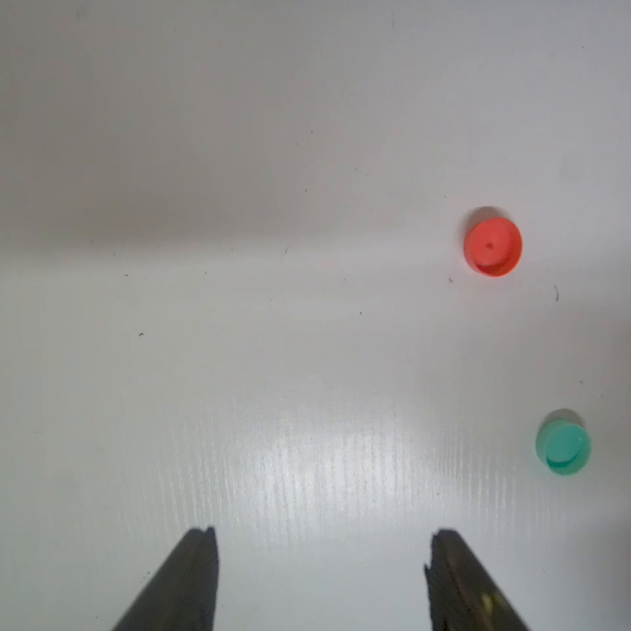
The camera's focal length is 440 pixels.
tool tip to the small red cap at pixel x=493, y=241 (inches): 6.4
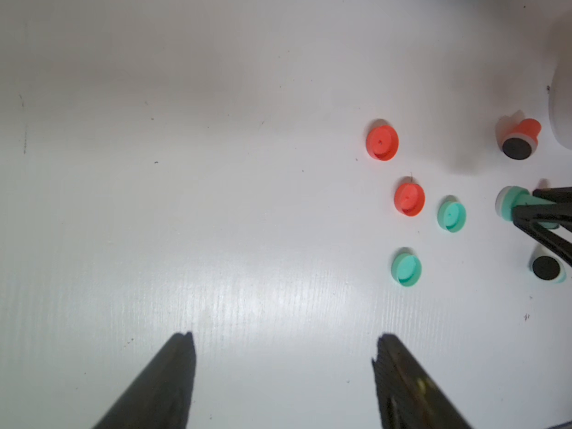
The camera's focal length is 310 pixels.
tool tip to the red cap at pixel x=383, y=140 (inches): 7.5
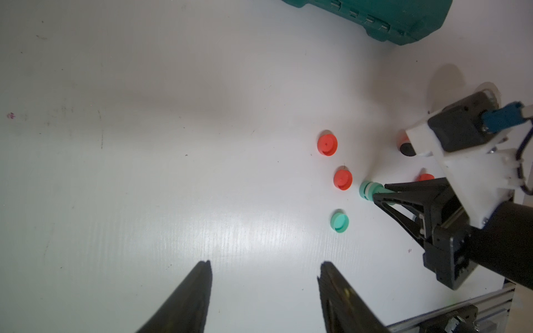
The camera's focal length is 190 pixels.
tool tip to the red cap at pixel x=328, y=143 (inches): 7.3
